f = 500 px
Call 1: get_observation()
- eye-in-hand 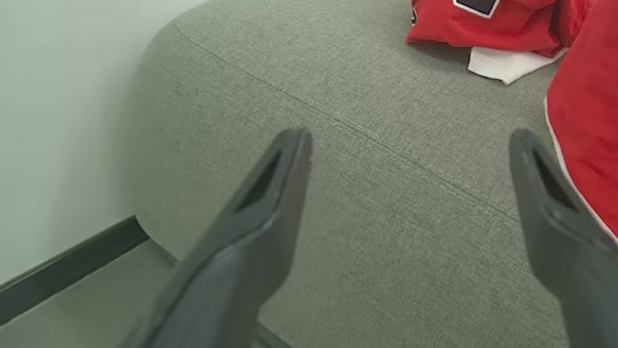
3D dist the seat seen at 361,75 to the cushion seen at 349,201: 101mm.
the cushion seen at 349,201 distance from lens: 356mm.
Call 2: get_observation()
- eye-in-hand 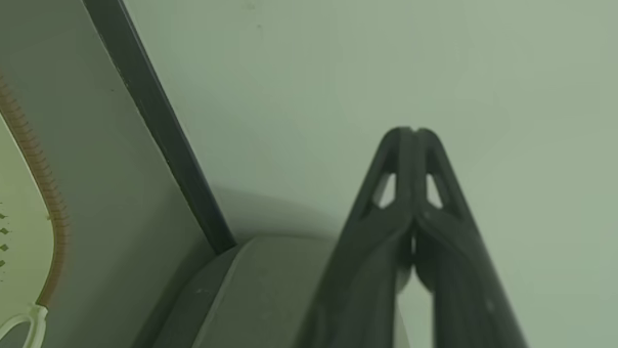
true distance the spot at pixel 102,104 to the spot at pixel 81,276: 212mm.
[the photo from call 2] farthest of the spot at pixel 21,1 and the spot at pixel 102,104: The spot at pixel 102,104.
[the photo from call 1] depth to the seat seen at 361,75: 384mm.
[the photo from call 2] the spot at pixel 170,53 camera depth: 645mm.
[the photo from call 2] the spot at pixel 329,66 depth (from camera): 601mm.
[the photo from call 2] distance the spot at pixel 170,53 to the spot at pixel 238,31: 100mm.
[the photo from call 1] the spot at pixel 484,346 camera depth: 320mm.
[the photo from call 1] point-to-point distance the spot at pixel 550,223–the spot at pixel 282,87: 322mm.
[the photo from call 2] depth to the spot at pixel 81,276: 667mm.
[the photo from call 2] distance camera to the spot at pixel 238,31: 600mm.
